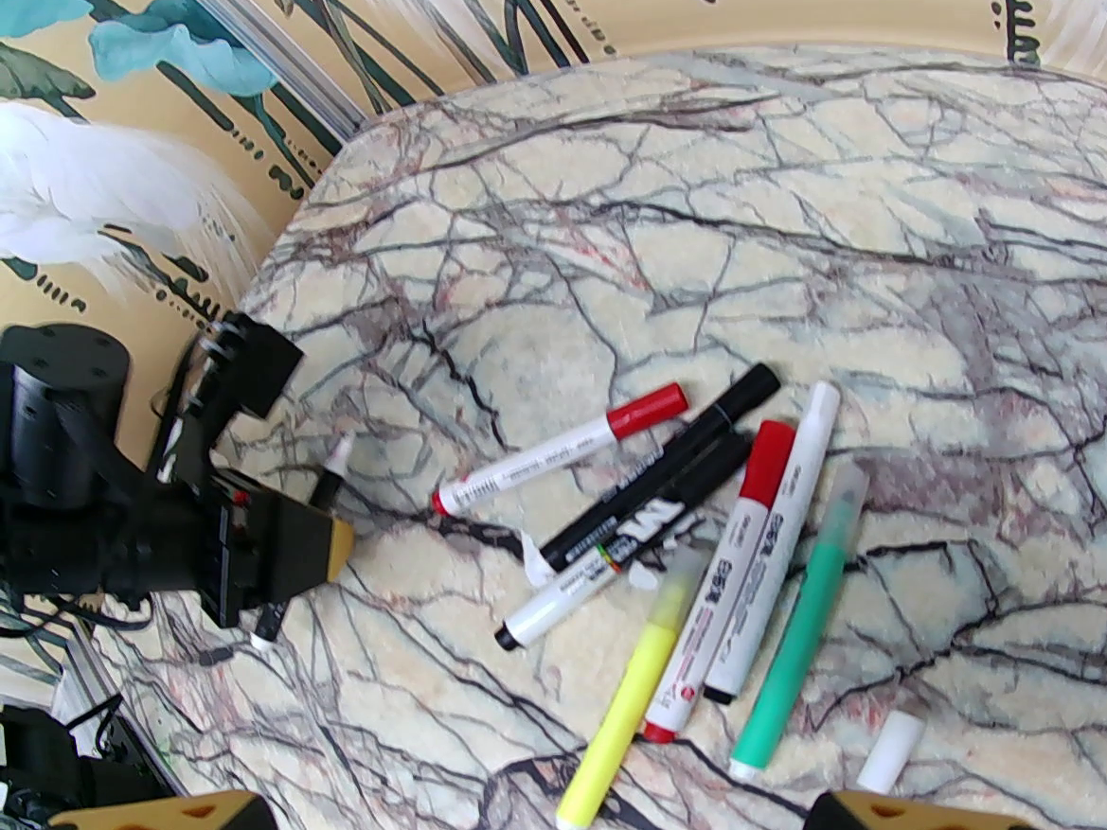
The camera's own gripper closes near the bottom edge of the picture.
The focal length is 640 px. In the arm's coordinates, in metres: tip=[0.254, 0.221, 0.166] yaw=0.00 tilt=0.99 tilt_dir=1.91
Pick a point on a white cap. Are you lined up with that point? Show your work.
White cap: pixel (902, 730)
Going straight down, the gripper lands at: (743, 759)
Offset right in the image ≈ 0.063 m
Offset up in the image ≈ 0.002 m
Image right, in the arm's axes = (cos(yaw), sin(yaw)) = (cos(0.00), sin(0.00)) = (1.000, 0.000)
Image up, in the arm's axes = (-sin(yaw), cos(yaw)) = (0.000, 1.000)
Move = offset right × image right + offset up × image up = 0.063 × (1.000, 0.000) + 0.002 × (0.000, 1.000) = (0.063, 0.002) m
Goal = tip + move = (0.254, 0.221) + (0.063, 0.002) = (0.317, 0.223) m
Distance to move = √(0.063² + 0.002²) = 0.063 m
Lined up (within 0.02 m)? 0.063 ≥ 0.02, so no
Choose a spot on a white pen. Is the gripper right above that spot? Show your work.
White pen: pixel (759, 594)
Going straight down, the gripper lands at: (743, 759)
Offset right in the image ≈ 0.011 m
Offset up in the image ≈ 0.064 m
Image right, in the arm's axes = (cos(yaw), sin(yaw)) = (cos(0.00), sin(0.00)) = (1.000, 0.000)
Image up, in the arm's axes = (-sin(yaw), cos(yaw)) = (0.000, 1.000)
Move = offset right × image right + offset up × image up = 0.011 × (1.000, 0.000) + 0.064 × (0.000, 1.000) = (0.011, 0.064) m
Goal = tip + move = (0.254, 0.221) + (0.011, 0.064) = (0.265, 0.285) m
Distance to move = √(0.011² + 0.064²) = 0.065 m
Lined up (within 0.02 m)? 0.065 ≥ 0.02, so no
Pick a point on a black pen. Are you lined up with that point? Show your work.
Black pen: pixel (755, 386)
Going straight down, the gripper lands at: (743, 759)
Offset right in the image ≈ 0.022 m
Offset up in the image ≈ 0.160 m
Image right, in the arm's axes = (cos(yaw), sin(yaw)) = (cos(0.00), sin(0.00)) = (1.000, 0.000)
Image up, in the arm's axes = (-sin(yaw), cos(yaw)) = (0.000, 1.000)
Move = offset right × image right + offset up × image up = 0.022 × (1.000, 0.000) + 0.160 × (0.000, 1.000) = (0.022, 0.160) m
Goal = tip + move = (0.254, 0.221) + (0.022, 0.160) = (0.276, 0.381) m
Distance to move = √(0.022² + 0.160²) = 0.162 m
Lined up (within 0.02 m)? 0.162 ≥ 0.02, so no
